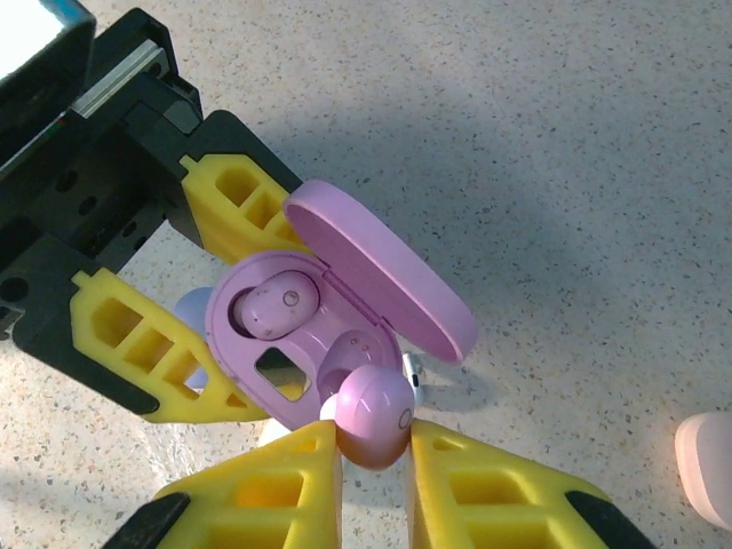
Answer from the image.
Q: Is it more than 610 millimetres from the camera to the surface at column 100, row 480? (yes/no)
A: no
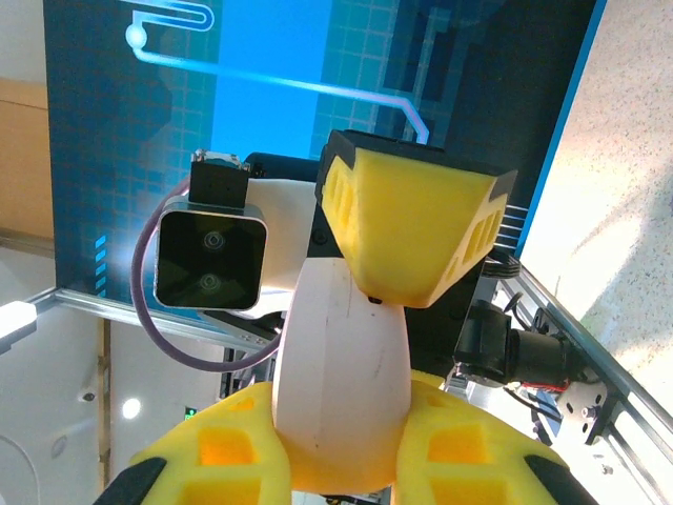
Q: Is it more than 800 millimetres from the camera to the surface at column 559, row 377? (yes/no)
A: no
